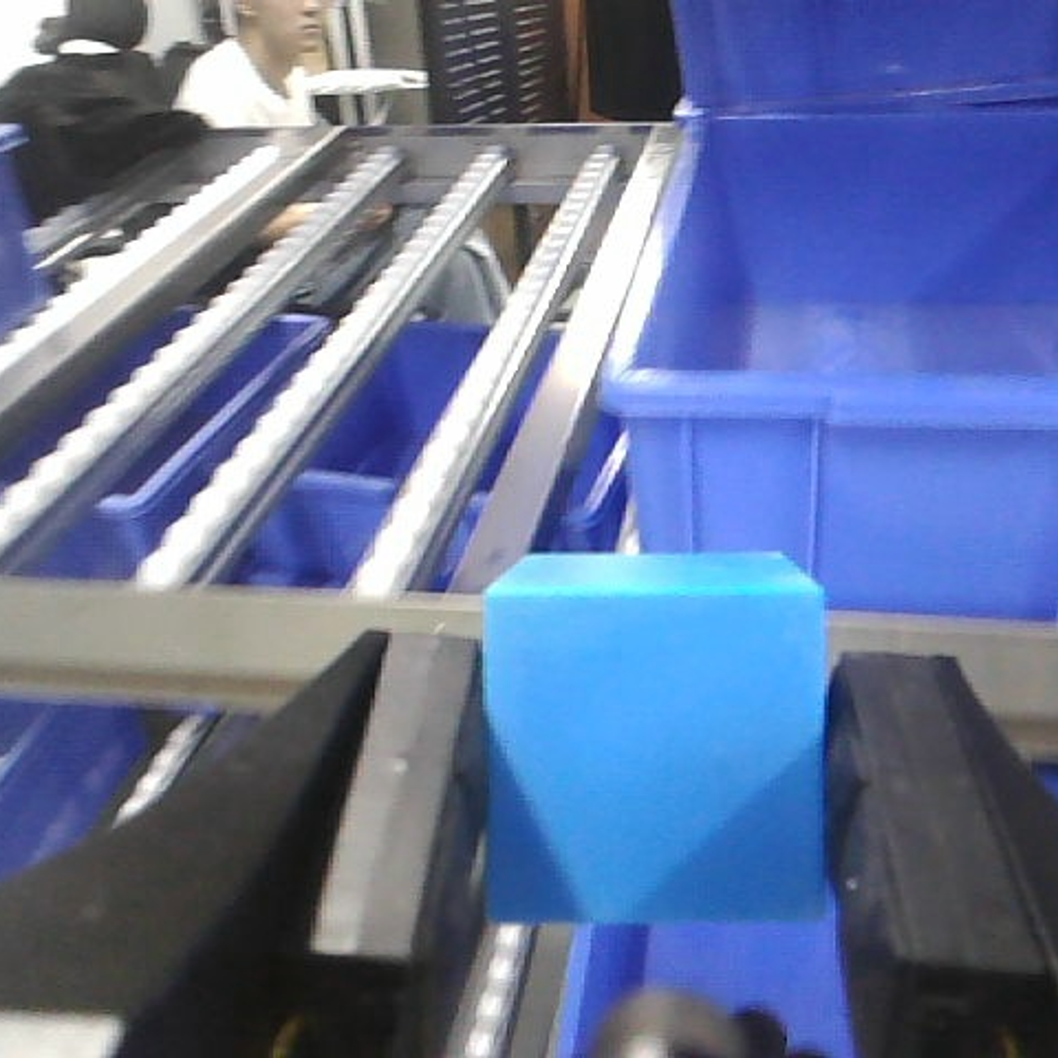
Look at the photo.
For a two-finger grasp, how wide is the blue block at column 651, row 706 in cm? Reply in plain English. 3 cm
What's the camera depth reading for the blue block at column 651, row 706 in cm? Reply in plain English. I'd estimate 11 cm.
